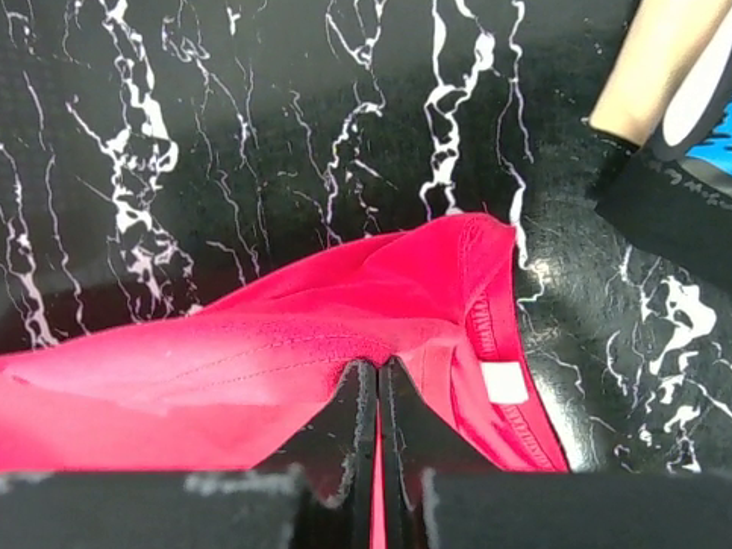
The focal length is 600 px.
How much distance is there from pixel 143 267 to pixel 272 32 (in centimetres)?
18.1

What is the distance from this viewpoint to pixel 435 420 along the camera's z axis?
0.325 ft

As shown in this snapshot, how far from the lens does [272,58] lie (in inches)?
14.85

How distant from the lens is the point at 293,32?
0.372 meters

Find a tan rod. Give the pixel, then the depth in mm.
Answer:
(667, 26), 280 mm

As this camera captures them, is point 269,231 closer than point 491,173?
No

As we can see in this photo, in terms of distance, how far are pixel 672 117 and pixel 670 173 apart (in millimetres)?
26

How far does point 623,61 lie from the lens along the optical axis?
30.2 cm

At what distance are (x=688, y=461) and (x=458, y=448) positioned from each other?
1.088 ft

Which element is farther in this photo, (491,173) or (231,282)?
(231,282)

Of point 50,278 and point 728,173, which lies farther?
point 50,278

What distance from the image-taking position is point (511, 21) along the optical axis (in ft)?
1.117

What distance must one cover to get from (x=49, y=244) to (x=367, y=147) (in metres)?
0.246

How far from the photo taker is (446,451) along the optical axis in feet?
0.281

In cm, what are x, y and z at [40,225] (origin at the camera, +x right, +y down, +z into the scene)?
(-23.6, -3.6, 43.5)

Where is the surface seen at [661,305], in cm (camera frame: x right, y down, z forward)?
(17.3, 1.8, 34.1)

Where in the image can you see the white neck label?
(506, 382)

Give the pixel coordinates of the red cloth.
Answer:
(197, 375)

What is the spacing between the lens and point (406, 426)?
0.317 feet

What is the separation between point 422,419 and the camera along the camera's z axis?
0.326 feet
